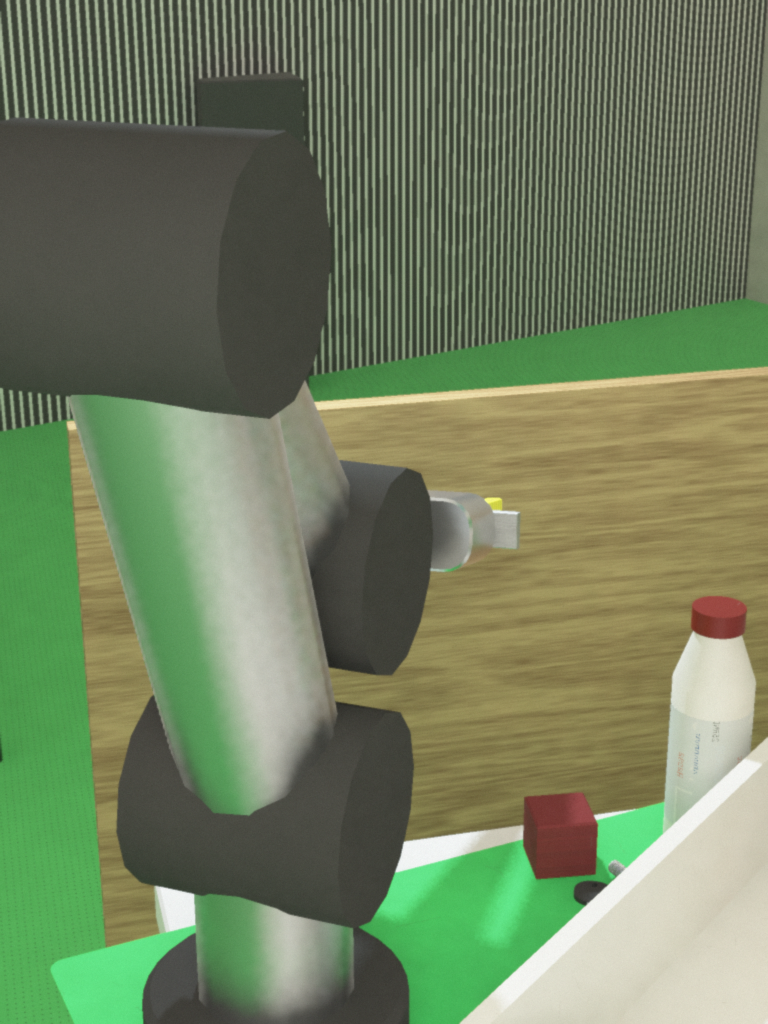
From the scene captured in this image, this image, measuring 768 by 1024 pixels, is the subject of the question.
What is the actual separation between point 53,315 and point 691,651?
49.7 cm

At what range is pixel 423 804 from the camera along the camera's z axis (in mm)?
1399

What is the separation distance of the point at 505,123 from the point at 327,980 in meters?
3.677

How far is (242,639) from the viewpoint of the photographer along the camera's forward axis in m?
0.654

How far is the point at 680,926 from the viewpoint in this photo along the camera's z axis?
34.05 inches

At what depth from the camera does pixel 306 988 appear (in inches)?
30.00

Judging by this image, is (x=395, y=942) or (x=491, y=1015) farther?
(x=395, y=942)

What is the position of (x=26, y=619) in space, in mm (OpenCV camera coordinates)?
(-594, 179, 2795)

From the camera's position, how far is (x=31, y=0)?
3.488 metres

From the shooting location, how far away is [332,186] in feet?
13.166

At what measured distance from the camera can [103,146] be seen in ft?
1.828

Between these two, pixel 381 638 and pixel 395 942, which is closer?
pixel 381 638

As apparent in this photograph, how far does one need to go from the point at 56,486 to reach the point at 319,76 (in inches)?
47.23

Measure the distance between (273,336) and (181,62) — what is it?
329.7cm

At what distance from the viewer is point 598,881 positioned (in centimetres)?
93.7

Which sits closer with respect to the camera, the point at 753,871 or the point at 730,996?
the point at 730,996

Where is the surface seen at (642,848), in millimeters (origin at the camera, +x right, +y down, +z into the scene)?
(150, 195, 974)

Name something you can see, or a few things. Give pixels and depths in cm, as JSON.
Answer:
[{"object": "bottle", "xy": [709, 705], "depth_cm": 93.1}]
